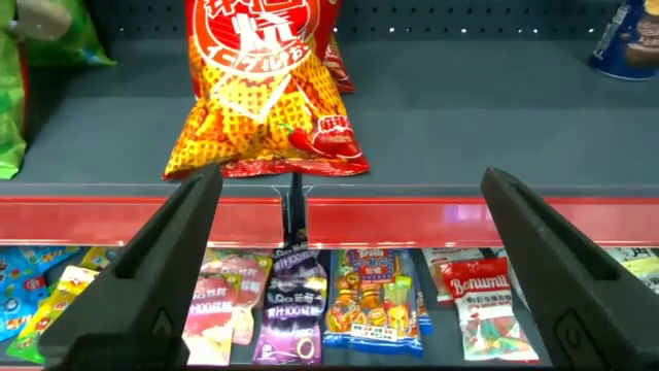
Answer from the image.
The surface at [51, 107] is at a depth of 13.2 inches.
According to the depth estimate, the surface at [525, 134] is 11.8 inches from the camera.
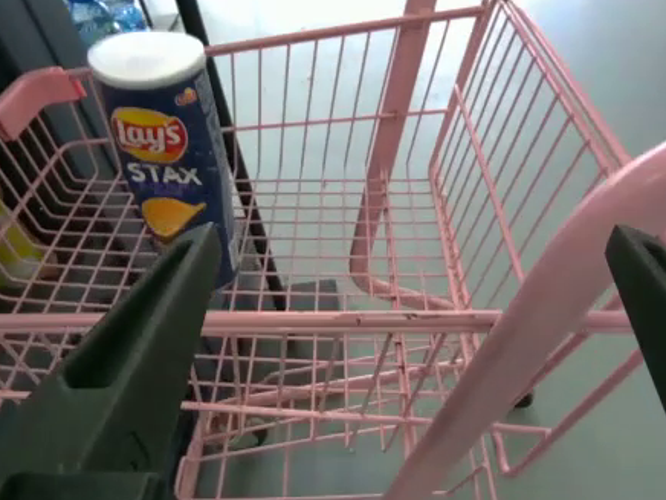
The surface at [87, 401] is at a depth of 3.1 inches.
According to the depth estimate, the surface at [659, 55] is 78.8 inches from the camera.
